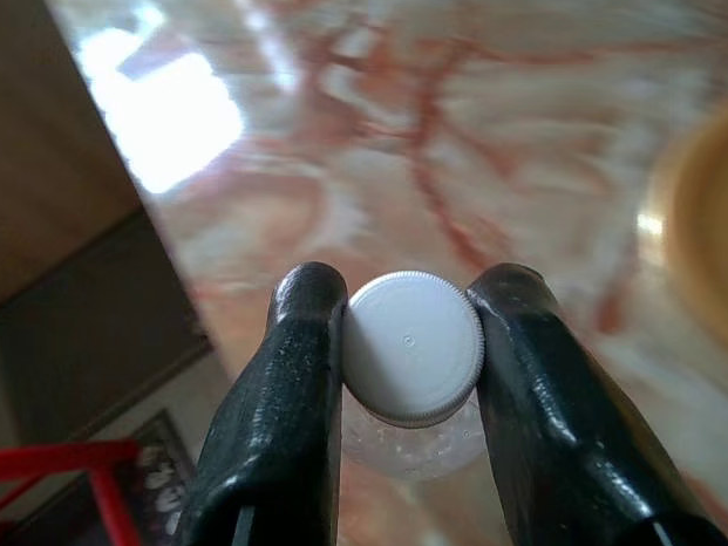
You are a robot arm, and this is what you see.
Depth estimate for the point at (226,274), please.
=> 26.7 centimetres
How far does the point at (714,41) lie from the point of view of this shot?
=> 26.1 centimetres
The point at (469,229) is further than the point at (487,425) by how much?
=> 16.0 centimetres
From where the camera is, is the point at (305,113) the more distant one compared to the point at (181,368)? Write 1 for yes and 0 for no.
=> 0
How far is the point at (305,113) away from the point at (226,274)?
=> 11.6 centimetres
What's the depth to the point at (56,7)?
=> 41.2 centimetres
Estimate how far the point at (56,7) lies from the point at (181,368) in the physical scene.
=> 78.2 centimetres
